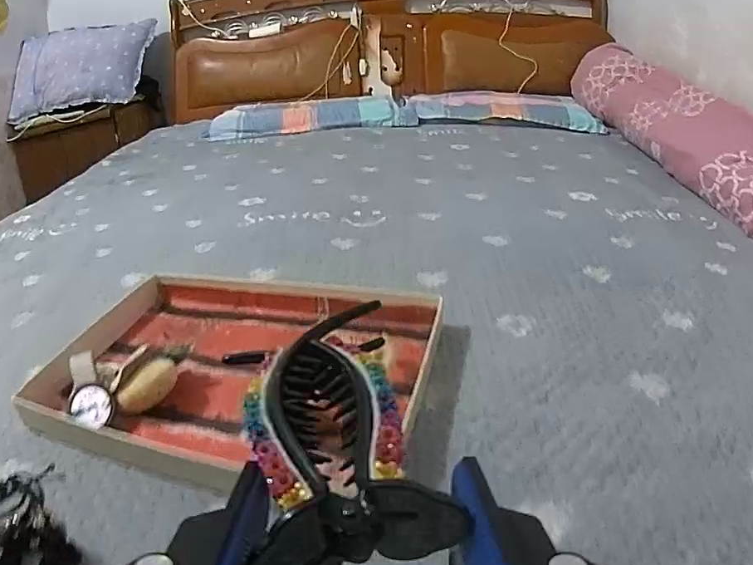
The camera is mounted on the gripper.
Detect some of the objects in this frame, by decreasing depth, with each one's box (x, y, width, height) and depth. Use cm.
1. wooden nightstand: [11, 101, 153, 102]; 177.2 cm
2. plaid pillow: [206, 96, 212, 45]; 150.9 cm
3. plaid pillow: [407, 91, 202, 43]; 139.7 cm
4. wooden tray: [12, 276, 430, 218]; 37.4 cm
5. wristwatch: [68, 351, 46, 79]; 36.9 cm

